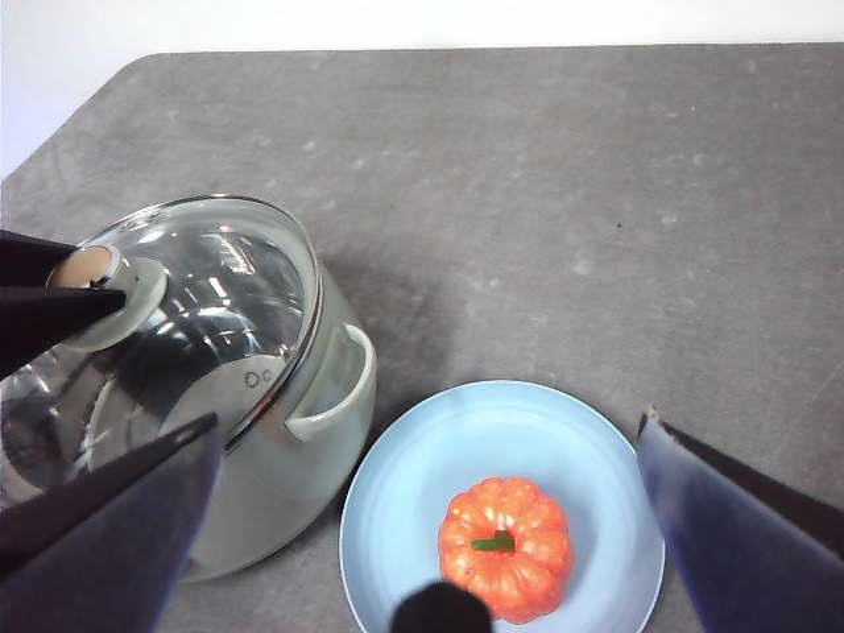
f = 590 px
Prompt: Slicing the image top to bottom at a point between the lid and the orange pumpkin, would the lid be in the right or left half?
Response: left

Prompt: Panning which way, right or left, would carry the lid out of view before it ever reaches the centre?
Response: right

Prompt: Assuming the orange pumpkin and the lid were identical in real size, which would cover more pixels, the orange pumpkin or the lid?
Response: the orange pumpkin

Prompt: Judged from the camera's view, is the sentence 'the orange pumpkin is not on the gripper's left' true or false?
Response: true

